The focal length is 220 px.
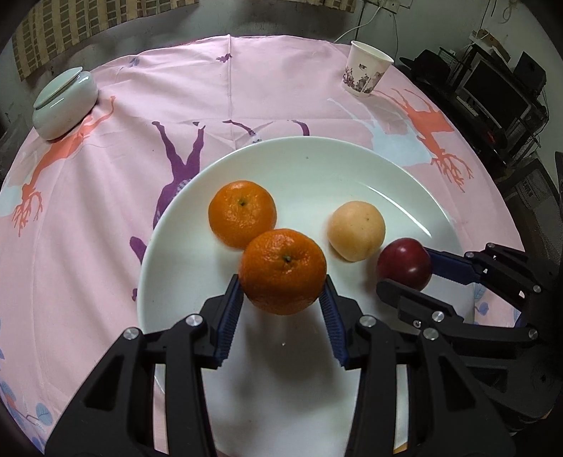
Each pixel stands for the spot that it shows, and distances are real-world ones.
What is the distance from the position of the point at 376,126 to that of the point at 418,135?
0.241 feet

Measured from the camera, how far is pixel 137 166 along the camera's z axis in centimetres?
17.9

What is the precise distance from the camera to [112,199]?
15.3 cm

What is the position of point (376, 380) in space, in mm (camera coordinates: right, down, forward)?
(28, 45, 49)

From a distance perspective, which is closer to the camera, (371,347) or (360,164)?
(371,347)

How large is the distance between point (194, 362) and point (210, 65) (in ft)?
1.30

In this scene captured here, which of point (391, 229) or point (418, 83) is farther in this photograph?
point (418, 83)

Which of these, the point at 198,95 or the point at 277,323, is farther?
the point at 198,95

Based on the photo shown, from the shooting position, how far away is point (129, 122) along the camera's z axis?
7.98 inches

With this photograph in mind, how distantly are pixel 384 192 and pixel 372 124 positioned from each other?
0.13 meters

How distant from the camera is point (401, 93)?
31.4 centimetres

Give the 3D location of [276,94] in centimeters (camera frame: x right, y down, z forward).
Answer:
(-0.7, -18.1, 25.7)

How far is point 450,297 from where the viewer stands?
0.14 metres

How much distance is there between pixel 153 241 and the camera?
0.387ft

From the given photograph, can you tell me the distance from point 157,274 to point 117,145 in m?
0.18

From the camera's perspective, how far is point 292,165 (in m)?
0.17

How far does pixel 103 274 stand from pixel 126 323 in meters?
0.05

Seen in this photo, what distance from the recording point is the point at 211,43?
323mm

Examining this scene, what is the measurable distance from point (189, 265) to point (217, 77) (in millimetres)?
287

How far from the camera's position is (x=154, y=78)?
250mm

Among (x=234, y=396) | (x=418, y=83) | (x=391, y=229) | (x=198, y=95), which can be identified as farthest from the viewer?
(x=418, y=83)

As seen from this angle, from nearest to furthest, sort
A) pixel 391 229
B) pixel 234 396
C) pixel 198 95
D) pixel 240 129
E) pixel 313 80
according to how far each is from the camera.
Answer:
pixel 234 396, pixel 391 229, pixel 240 129, pixel 198 95, pixel 313 80

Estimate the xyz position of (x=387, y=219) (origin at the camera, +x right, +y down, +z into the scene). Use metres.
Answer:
(0.095, -0.008, 0.181)
